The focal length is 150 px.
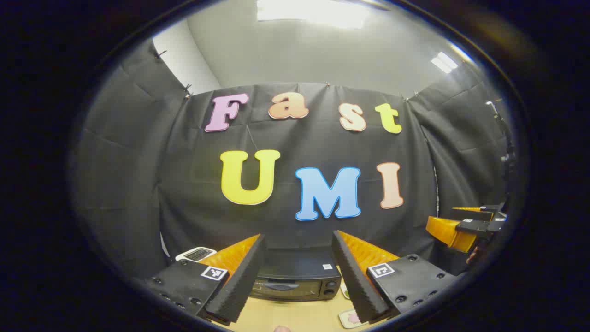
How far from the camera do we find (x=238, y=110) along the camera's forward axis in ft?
2.994

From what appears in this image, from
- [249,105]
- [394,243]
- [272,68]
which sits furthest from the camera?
[272,68]

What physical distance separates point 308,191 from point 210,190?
560 millimetres

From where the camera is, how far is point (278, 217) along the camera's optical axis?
73.0cm

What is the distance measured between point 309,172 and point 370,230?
0.537m

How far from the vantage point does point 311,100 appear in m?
0.927

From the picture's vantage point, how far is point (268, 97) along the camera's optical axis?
94.4 centimetres

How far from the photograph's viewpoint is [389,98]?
97.5 cm

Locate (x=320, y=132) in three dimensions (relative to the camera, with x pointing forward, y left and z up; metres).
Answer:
(0.862, -0.152, 0.250)

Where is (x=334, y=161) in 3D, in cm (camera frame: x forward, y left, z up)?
(81.7, -22.1, 4.3)

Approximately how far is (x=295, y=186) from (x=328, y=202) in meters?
0.202

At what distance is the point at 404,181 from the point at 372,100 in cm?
75.9

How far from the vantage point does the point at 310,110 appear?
0.909 m

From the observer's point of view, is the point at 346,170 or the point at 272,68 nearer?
the point at 346,170

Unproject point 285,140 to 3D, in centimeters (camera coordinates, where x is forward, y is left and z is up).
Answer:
(84.3, 6.1, 18.2)

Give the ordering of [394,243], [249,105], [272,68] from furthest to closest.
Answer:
[272,68] → [249,105] → [394,243]

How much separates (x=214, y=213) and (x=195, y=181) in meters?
0.249

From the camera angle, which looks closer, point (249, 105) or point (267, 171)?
point (267, 171)

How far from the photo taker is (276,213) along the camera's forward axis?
28.90 inches

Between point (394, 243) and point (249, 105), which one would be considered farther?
point (249, 105)

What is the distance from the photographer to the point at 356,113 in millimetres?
918

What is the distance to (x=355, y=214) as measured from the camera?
0.736m

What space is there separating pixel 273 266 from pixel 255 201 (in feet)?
1.289
